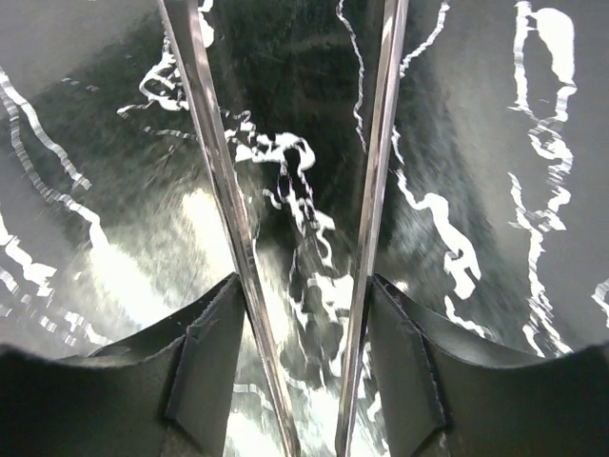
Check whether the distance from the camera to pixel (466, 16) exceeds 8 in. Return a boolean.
False
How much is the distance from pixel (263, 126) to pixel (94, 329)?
5.3 in.
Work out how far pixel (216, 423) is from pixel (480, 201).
5.0 in.
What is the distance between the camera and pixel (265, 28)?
5.2 in.
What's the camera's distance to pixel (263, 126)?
5.7 in.
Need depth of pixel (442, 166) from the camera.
5.8 in.
